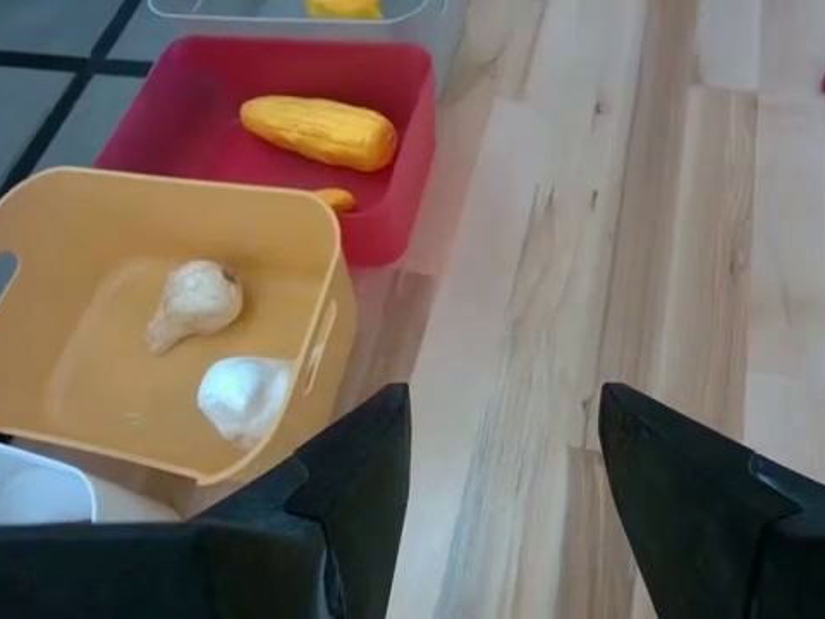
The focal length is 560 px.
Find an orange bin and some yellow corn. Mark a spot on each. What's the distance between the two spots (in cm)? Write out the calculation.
Orange bin: at (26, 361), depth ≈ 31.9 cm
Yellow corn: at (339, 134), depth ≈ 35.1 cm
Gap in the image plane ≈ 22.4 cm
Depth gap = 35.1 - 31.9 = 3.2 cm
Total distance = sqrt(gap in the image plane^2 + depth gap^2) = sqrt(22.4^2 + 3.2^2) = 22.6 cm
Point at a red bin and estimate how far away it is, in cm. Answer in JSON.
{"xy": [183, 138], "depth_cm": 38.8}
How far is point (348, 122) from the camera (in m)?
0.352
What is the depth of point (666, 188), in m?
0.346
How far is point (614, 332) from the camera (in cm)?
31.0
